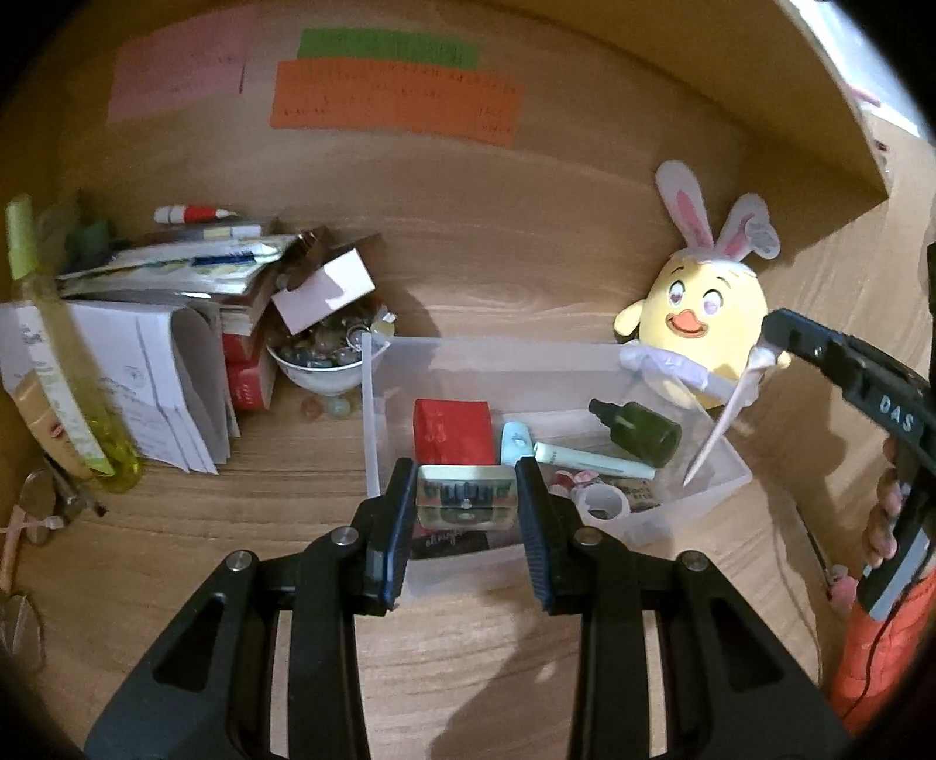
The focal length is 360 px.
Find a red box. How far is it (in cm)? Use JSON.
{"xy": [449, 429], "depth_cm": 25.4}
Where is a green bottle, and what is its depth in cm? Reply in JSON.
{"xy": [641, 429], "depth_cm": 27.0}
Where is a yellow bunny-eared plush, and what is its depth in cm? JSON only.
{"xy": [703, 327], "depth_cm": 30.5}
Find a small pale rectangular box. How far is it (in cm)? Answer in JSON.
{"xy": [466, 496], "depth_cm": 12.2}
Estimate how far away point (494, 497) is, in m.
0.122
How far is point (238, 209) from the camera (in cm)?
24.0
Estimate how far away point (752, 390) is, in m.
0.175
